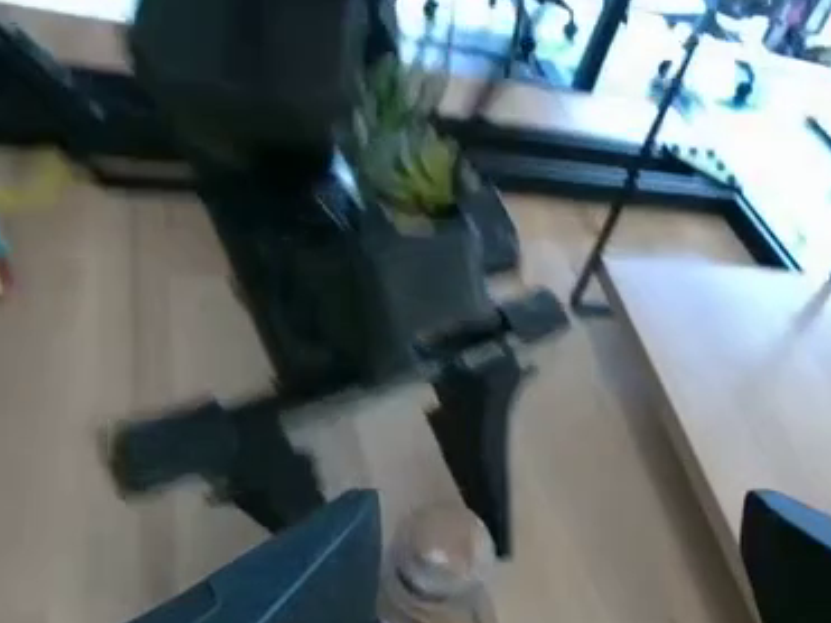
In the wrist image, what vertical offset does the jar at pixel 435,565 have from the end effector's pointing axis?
10.3 centimeters down.
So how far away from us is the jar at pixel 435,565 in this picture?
Around 27.8 centimeters.
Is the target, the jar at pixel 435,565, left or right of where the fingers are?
Left.
